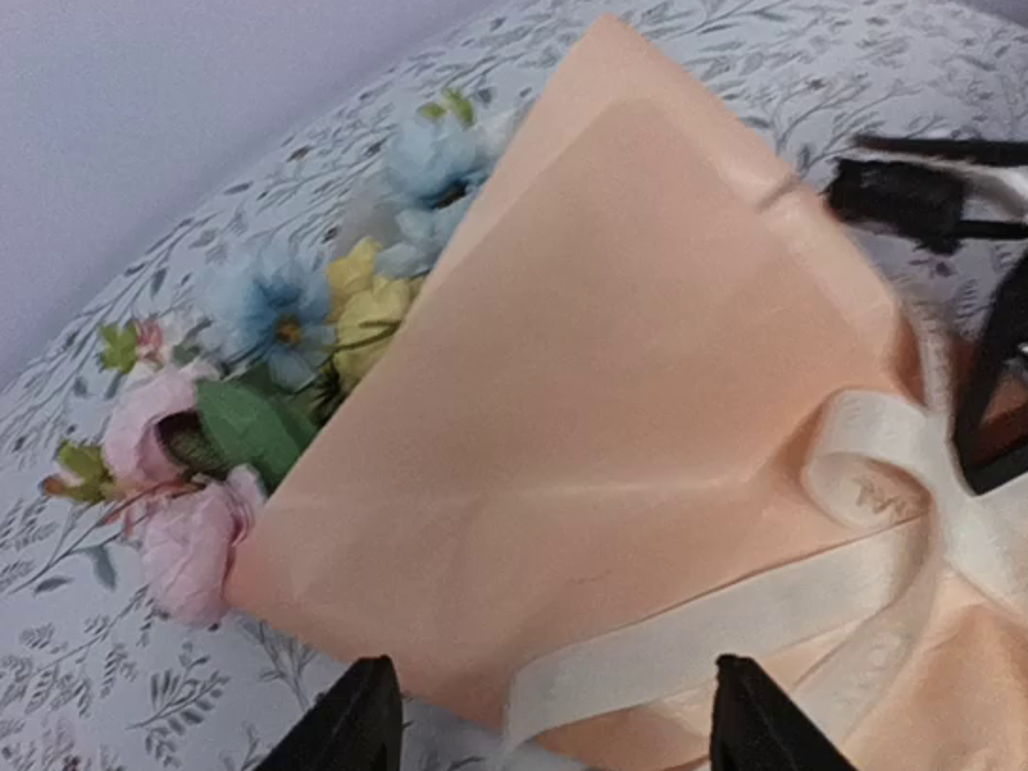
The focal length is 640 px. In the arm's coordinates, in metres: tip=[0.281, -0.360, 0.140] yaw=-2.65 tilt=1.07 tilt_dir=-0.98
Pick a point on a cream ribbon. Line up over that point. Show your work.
Cream ribbon: pixel (879, 581)
Going straight down, the gripper lands at: (618, 724)
Error right in the image ≈ 0.089 m
Error up in the image ≈ 0.037 m
Image right, in the arm's axes = (cos(yaw), sin(yaw)) = (cos(-2.65), sin(-2.65)) = (-0.882, -0.472)
Image up, in the arm's axes = (-sin(yaw), cos(yaw)) = (0.472, -0.882)
Move = error right × image right + error up × image up = 0.089 × (-0.882, -0.472) + 0.037 × (0.472, -0.882) = (-0.061, -0.075) m
New position = tip + move = (0.281, -0.360) + (-0.061, -0.075) = (0.220, -0.435) m
Distance to move = √((-0.061)² + (-0.075)²) = 0.097 m
Lined up already (within 0.02 m)? 0.097 ≥ 0.02, so no
